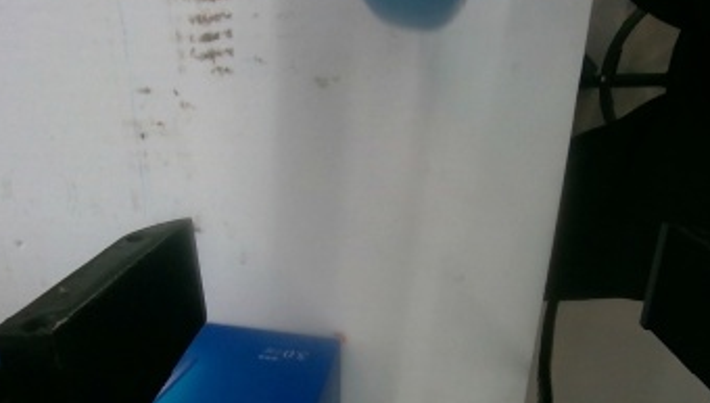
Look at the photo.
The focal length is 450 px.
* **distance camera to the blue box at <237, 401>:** 27.7 cm.
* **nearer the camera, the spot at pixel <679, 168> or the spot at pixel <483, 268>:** The spot at pixel <483, 268>.
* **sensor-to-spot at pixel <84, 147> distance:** 34.3 cm.
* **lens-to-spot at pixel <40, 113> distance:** 34.2 cm.
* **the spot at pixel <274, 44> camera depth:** 30.3 cm.
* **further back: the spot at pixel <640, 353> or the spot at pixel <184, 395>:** The spot at pixel <640, 353>.
